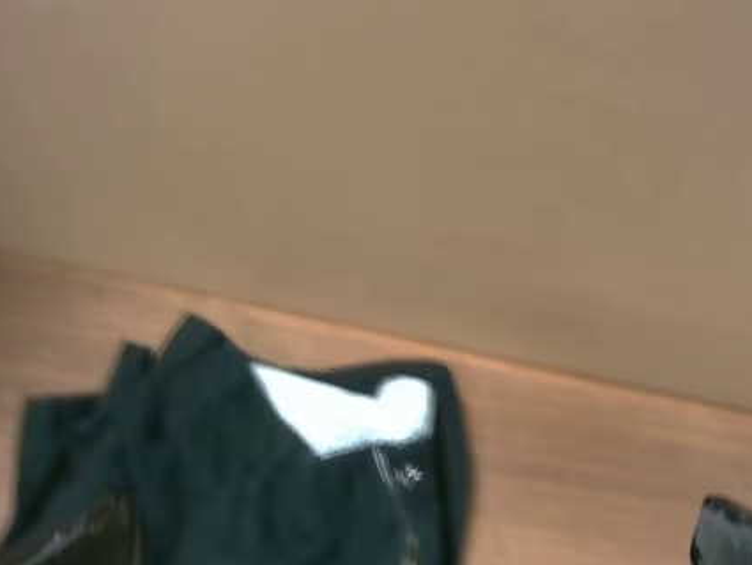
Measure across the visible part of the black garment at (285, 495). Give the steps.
Actual size: about 29.1 cm
Edge pixels: (21, 451), (464, 526)
Size in pixels = sqrt((464 - 21)^2 + (526 - 451)^2) = 449 px
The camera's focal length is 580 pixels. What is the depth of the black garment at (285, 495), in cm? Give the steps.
Distance from the camera = focal length * actual size / size in pixels = 580 * 29.1 / 449 = 37.6 cm
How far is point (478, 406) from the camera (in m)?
0.459
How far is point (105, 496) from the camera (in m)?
0.326
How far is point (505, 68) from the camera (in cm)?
30.0
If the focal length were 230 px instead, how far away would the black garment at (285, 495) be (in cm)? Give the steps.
Distance from the camera = focal length * actual size / size in pixels = 230 * 29.1 / 449 = 14.9 cm
